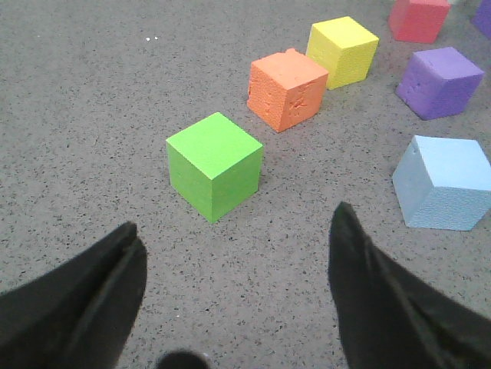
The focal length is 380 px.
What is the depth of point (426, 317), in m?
0.072
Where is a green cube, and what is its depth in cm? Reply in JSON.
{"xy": [214, 165], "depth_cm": 30.4}
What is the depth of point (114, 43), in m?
0.530
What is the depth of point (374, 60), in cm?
54.4
